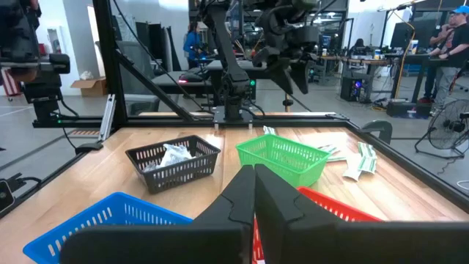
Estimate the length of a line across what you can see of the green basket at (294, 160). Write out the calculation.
Physical size: about 17.1 cm
Edges: (237, 145), (321, 173)
Apparent size = sqrt((321 - 237)^2 + (173 - 145)^2) = 89 px
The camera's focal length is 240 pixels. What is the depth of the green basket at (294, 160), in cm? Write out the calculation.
Depth = focal length * physical size / apparent size = 240 * 17.1 / 89 = 46.1 cm
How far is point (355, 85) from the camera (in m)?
3.724
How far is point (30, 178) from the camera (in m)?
0.444
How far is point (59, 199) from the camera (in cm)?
40.9
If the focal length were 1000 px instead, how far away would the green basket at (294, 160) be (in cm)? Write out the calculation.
Depth = focal length * physical size / apparent size = 1000 * 17.1 / 89 = 192.1 cm
